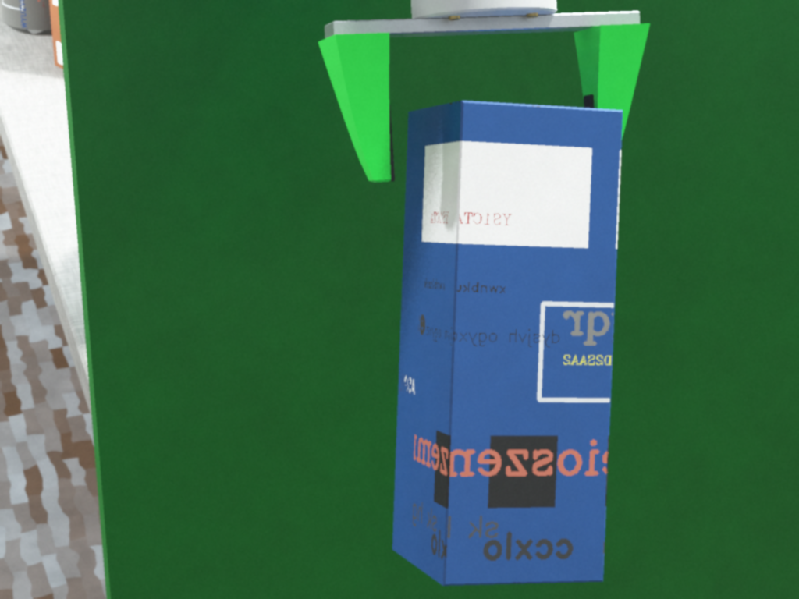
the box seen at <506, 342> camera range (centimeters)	65.9
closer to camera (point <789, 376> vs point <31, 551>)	point <789, 376>
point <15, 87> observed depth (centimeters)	144.2
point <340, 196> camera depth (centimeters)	89.4
